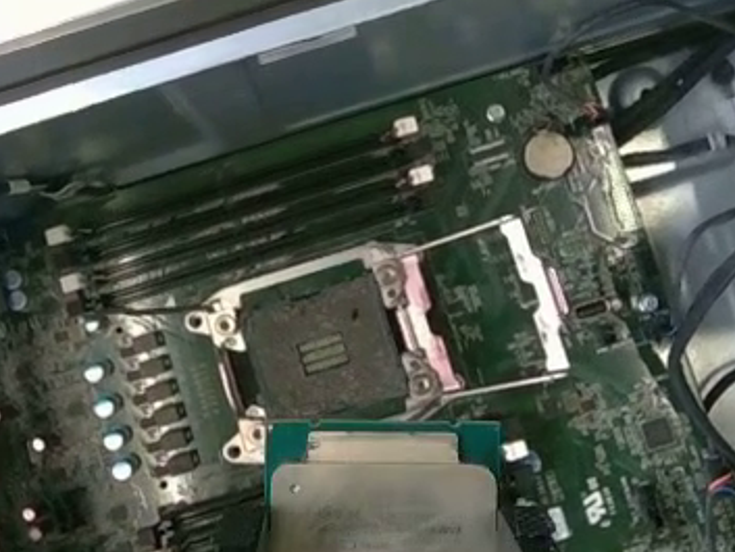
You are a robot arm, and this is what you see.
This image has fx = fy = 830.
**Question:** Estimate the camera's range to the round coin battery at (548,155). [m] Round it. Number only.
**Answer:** 0.34

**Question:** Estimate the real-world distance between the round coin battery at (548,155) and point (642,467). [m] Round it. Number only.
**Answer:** 0.13

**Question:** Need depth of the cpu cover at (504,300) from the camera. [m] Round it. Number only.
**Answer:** 0.35

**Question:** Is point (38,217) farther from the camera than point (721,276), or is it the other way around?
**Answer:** point (38,217)

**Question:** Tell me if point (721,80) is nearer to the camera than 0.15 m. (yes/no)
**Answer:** no

